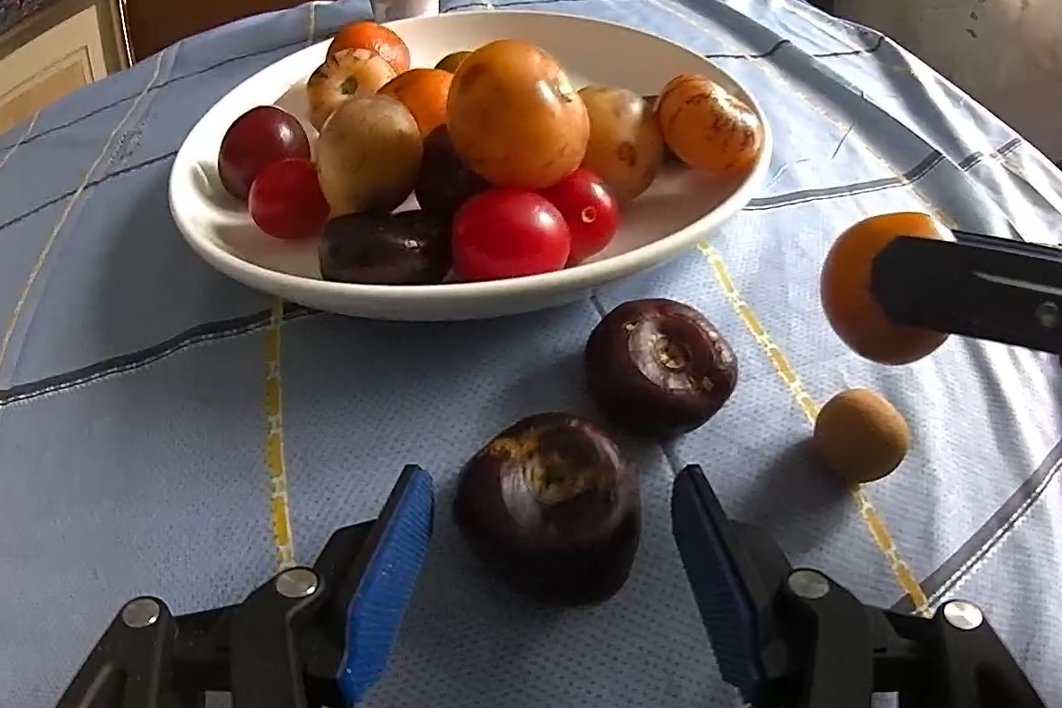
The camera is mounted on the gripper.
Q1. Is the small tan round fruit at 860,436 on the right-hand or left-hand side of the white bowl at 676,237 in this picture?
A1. Right.

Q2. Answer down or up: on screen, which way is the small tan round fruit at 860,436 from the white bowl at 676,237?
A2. Down.

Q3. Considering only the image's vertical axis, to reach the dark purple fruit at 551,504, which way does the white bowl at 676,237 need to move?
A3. Down.

